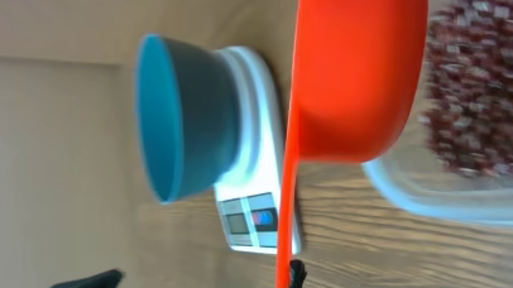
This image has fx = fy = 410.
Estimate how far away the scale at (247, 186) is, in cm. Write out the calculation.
Physical size ≈ 21.5 cm
Edge pixels: (248, 250), (250, 49)
Size in the image = √((250 − 248)² + (250 − 49)²) = 201 px
Distance = focal length × physical size / size in the image = 410 × 21.5 / 201 = 43.9 cm
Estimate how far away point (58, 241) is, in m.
1.02
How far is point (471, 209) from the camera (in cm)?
14.6
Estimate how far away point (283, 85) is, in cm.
39.0
